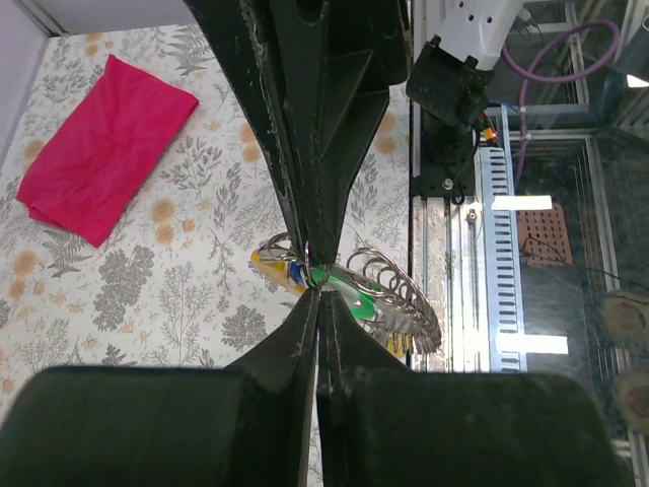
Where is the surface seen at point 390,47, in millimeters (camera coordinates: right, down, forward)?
(24, -76, 148)

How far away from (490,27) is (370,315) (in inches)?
14.03

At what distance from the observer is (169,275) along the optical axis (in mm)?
559

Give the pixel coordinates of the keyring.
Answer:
(390, 294)

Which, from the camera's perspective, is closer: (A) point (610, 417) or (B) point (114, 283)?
(A) point (610, 417)

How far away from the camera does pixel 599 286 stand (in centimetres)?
45.9

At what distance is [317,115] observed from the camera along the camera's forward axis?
0.119 metres

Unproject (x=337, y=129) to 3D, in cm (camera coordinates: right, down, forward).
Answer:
(0.4, -4.1, 13.6)

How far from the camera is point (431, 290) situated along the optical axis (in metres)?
0.491

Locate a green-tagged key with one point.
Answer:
[340,283]

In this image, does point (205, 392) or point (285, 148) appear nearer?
point (205, 392)

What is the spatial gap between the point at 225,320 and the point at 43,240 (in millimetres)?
346

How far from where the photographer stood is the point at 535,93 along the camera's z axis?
1.820 ft

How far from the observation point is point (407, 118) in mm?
576

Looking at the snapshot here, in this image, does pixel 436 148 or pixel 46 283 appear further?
pixel 46 283

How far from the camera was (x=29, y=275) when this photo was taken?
1.975 feet

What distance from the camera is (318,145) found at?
125 millimetres

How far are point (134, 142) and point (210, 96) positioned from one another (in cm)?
14.4

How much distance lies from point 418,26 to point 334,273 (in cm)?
61.2
